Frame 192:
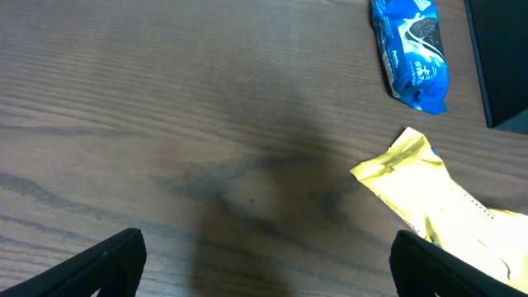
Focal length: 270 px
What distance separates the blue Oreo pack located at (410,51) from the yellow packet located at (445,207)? about 4.9 inches
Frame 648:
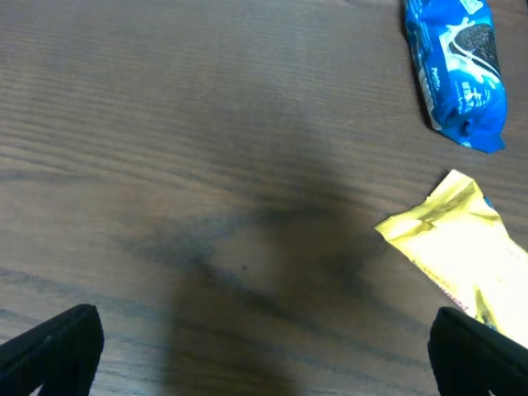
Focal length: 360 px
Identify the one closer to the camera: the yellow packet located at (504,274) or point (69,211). the yellow packet located at (504,274)
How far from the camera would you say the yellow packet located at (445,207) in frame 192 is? about 6.8 inches
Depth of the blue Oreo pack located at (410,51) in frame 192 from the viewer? about 8.4 inches
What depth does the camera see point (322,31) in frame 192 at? about 10.6 inches
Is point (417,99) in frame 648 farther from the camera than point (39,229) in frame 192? yes
